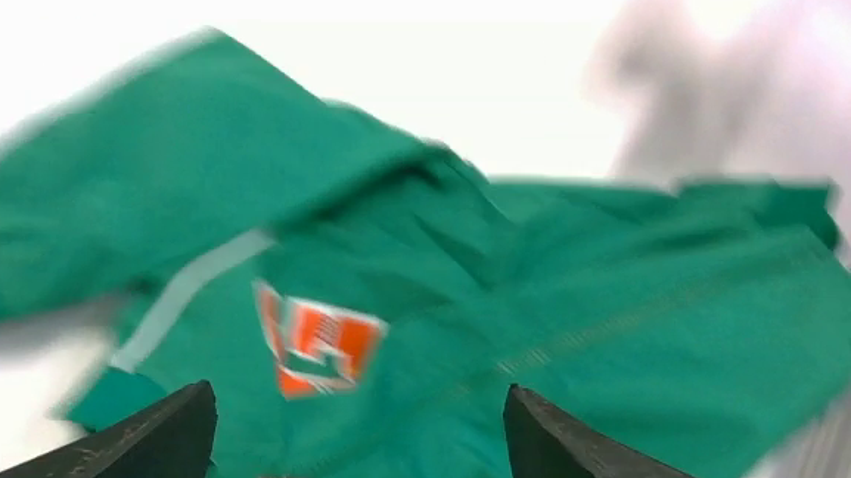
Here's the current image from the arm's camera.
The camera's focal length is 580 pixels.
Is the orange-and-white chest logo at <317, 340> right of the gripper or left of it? left
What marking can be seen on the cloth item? It bears an orange patch with white markings and a white edge.
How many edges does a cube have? Twelve edges
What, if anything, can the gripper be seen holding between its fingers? The gripper does not appear to be holding anything between its fingers, which are open above the fabric.
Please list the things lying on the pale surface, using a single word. Garment
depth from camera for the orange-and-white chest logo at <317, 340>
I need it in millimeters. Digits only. 330
